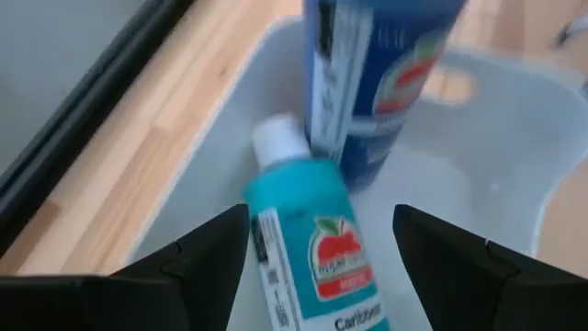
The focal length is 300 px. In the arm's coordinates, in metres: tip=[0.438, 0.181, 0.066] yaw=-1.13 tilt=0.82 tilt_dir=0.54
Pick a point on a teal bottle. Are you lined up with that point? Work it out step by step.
Teal bottle: at (317, 253)
Where the gripper would land if lowered straight down: (324, 226)
Offset right in the picture ≈ -0.002 m
Offset up in the picture ≈ -0.010 m
Picture right, in the arm's axes = (cos(yaw), sin(yaw)) = (cos(-1.13), sin(-1.13)) = (0.427, -0.904)
Picture up, in the arm's axes = (-sin(yaw), cos(yaw)) = (0.904, 0.427)
Move = offset right × picture right + offset up × picture up = -0.002 × (0.427, -0.904) + (-0.010) × (0.904, 0.427) = (-0.010, -0.002) m
Goal = tip + move = (0.438, 0.181) + (-0.010, -0.002) = (0.428, 0.179) m
Distance to move = √((-0.010)² + (-0.002)²) = 0.010 m
Lined up (within 0.02 m)? 0.010 < 0.02, so yes
